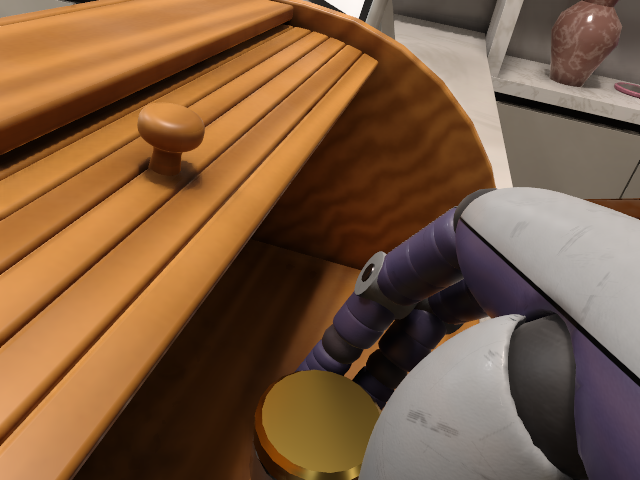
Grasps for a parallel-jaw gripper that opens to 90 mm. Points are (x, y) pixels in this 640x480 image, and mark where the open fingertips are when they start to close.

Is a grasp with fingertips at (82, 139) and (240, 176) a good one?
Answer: Yes

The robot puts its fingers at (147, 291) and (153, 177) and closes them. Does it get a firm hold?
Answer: No

